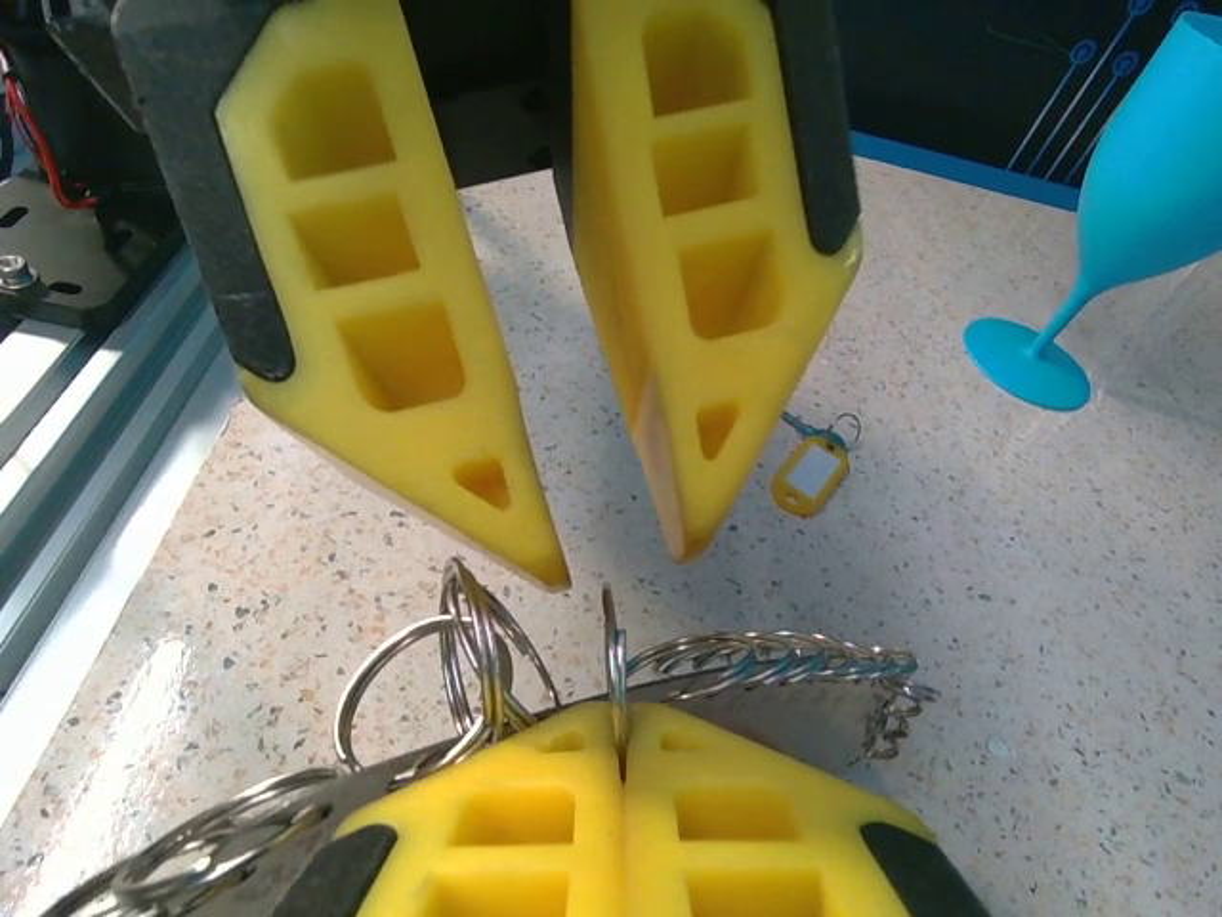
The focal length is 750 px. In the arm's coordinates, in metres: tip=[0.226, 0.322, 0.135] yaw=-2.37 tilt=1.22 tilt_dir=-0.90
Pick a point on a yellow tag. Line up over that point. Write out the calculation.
Yellow tag: at (812, 472)
Spot straight below the gripper: below the picture
Error right in the picture ~ 0.114 m
Error up in the picture ~ 0.175 m
Picture right, in the arm's axes = (cos(yaw), sin(yaw)) = (cos(-2.37), sin(-2.37)) = (-0.717, -0.697)
Picture up, in the arm's axes = (-sin(yaw), cos(yaw)) = (0.697, -0.717)
Move = error right * picture right + error up * picture up = 0.114 * (-0.717, -0.697) + 0.175 * (0.697, -0.717) = (0.040, -0.205) m
Target = tip + move = (0.226, 0.322) + (0.040, -0.205) = (0.266, 0.117) m
Length of the move = sqrt(0.040**2 + (-0.205)**2) = 0.209 m
Lined up before moving (within 0.02 m)? 0.209 >= 0.02, so no
